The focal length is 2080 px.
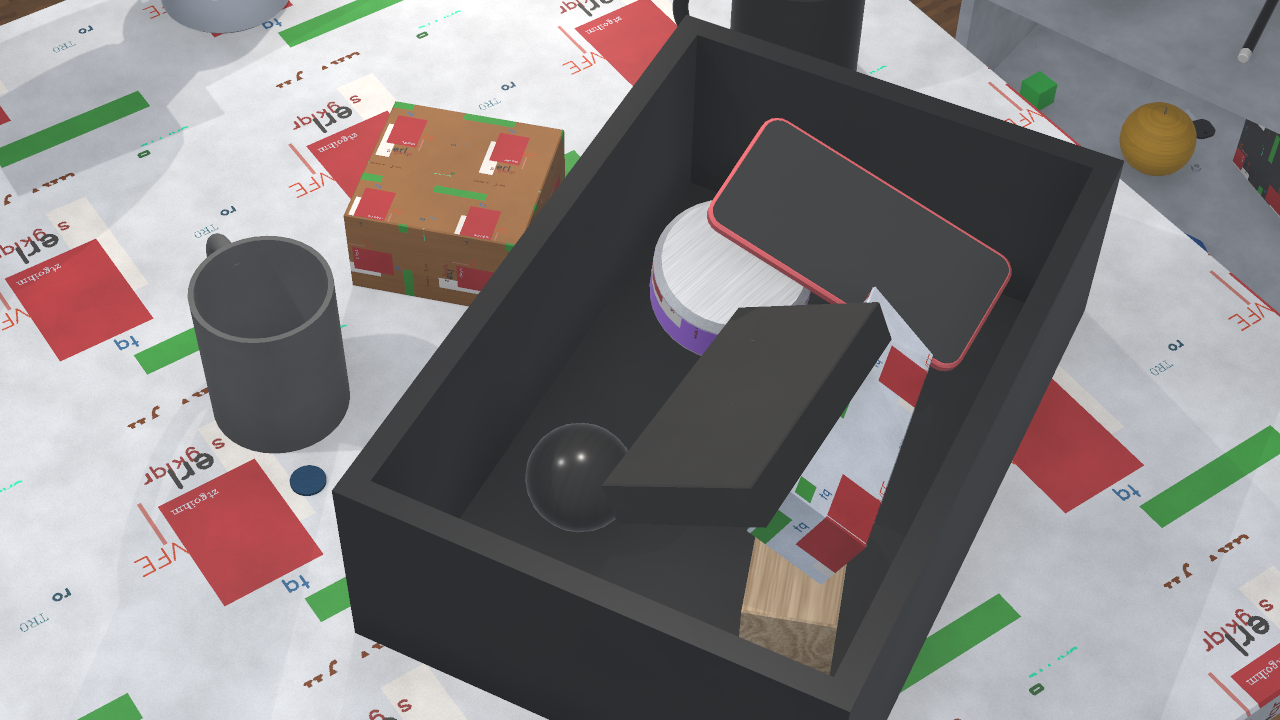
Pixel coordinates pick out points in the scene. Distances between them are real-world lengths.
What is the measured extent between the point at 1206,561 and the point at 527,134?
0.448 metres

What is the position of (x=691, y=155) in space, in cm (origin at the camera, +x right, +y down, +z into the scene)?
(3.1, -12.2, 124.7)

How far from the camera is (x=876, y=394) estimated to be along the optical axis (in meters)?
1.029

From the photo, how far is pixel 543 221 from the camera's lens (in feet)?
3.541

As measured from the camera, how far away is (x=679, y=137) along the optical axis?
3.981ft

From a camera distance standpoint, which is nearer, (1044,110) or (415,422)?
(415,422)

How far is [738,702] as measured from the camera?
0.930 meters

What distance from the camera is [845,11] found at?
4.121ft

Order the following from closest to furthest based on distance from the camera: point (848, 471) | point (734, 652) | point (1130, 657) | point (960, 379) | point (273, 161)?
point (734, 652)
point (848, 471)
point (1130, 657)
point (960, 379)
point (273, 161)

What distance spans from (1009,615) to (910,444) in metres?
0.116

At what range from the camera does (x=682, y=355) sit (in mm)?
1176

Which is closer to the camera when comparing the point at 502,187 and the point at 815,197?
the point at 815,197

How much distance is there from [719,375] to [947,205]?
23.2 cm

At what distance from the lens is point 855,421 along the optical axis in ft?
3.310

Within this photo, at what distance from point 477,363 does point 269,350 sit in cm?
11.1

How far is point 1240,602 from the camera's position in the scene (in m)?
1.076

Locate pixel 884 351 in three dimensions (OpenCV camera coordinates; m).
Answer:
(0.124, -0.004, 1.053)
